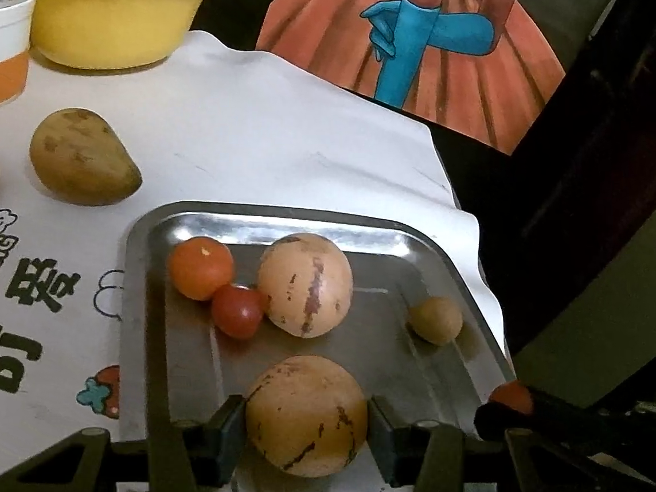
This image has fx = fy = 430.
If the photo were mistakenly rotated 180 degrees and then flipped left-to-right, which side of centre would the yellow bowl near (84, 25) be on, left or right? Left
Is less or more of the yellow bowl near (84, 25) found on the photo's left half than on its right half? More
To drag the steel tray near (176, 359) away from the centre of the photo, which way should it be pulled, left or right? Left
